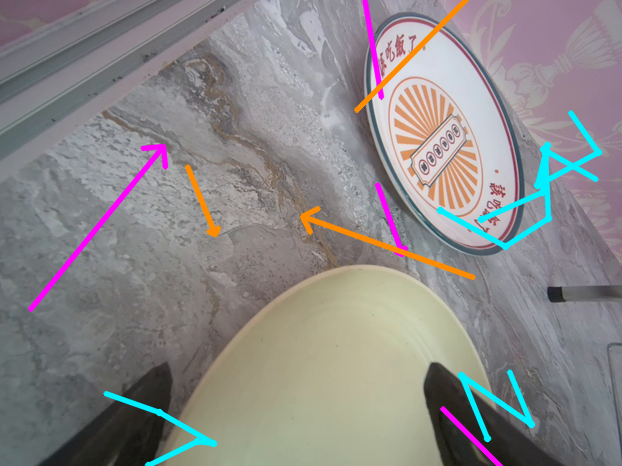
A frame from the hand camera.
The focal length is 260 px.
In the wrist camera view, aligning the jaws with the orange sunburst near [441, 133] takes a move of 5 inches to the right and 2 inches up.
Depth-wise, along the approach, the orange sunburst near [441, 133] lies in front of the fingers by 7 inches.
